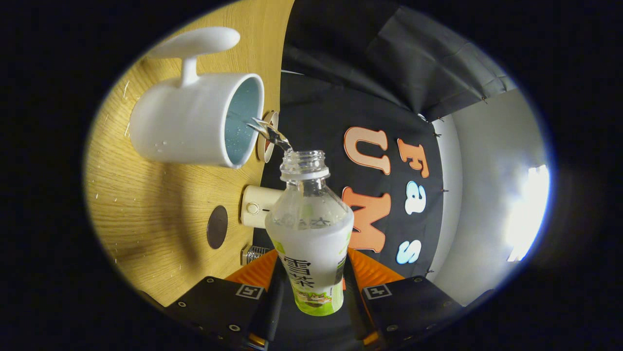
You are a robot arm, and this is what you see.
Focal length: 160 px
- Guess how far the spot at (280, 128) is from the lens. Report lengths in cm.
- 76.0 cm.
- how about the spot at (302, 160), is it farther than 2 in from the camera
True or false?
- True.
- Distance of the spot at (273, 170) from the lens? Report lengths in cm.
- 68.7 cm.
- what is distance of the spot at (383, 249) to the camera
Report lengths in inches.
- 29.2 in.
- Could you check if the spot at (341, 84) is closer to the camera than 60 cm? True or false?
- False.
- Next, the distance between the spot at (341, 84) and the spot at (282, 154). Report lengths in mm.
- 728 mm.
